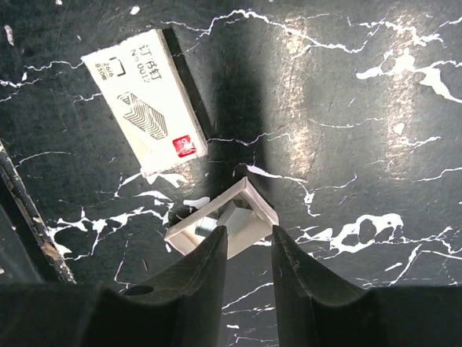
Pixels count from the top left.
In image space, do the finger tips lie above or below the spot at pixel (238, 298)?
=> above
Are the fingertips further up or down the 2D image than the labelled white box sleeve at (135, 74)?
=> down
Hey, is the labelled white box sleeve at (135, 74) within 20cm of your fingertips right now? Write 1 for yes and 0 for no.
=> 1
